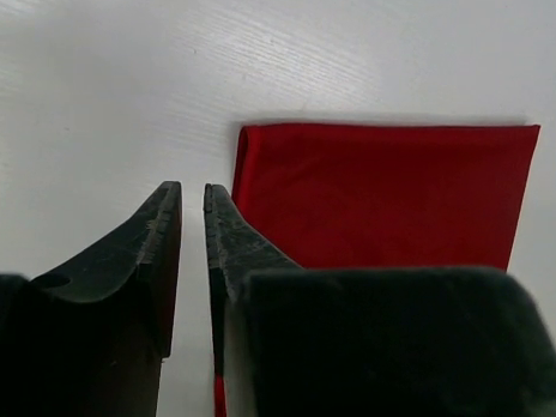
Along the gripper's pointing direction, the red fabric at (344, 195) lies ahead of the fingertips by 9.5 cm.
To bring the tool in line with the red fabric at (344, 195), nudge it right.
